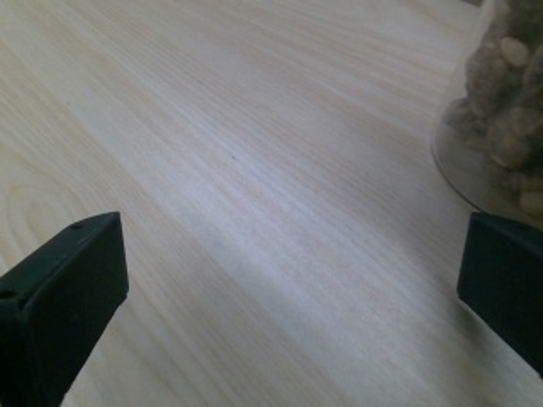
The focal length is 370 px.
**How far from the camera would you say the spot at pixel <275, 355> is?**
The depth is 10.2 centimeters.

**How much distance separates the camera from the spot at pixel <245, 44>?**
Around 16.9 centimeters.

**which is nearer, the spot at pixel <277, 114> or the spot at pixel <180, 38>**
Pretty sure it's the spot at pixel <277, 114>.

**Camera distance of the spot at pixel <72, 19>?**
19.6 centimeters from the camera.

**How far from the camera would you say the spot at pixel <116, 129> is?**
Around 15.0 centimeters.

